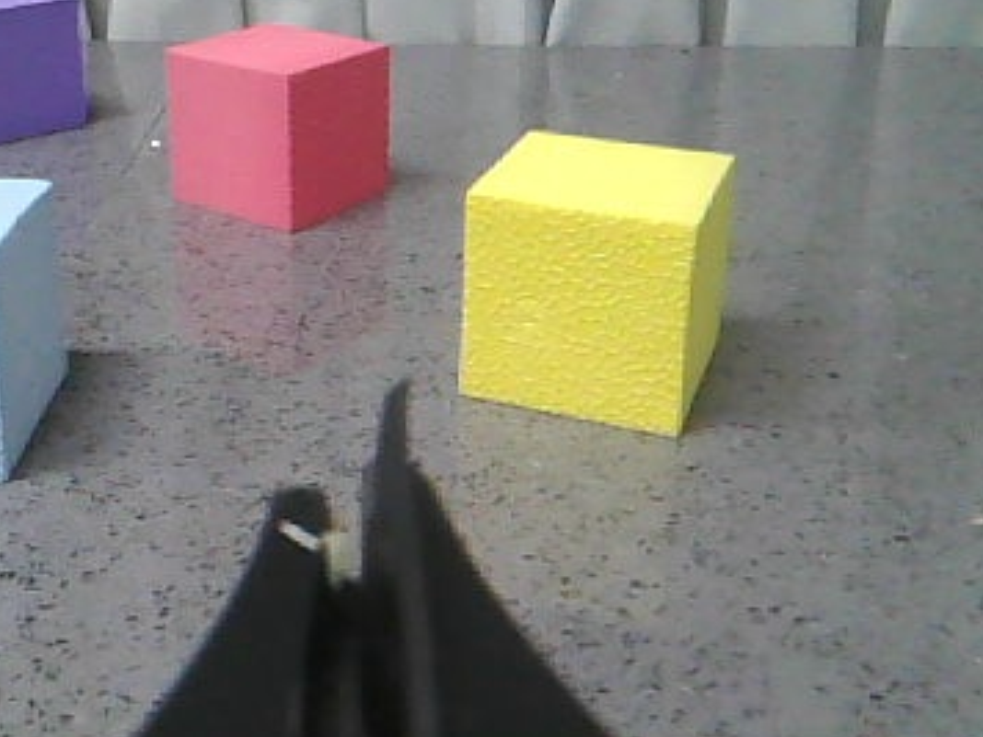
> how far is the yellow cube off the gripper centerline, left or right?
Options: 0.062 meters to the right | 0.062 meters to the left
0.062 meters to the right
> how far is the yellow cube in front of gripper along the direction its pointing
Options: 0.086 meters | 0.138 meters | 0.355 meters | 0.222 meters
0.222 meters
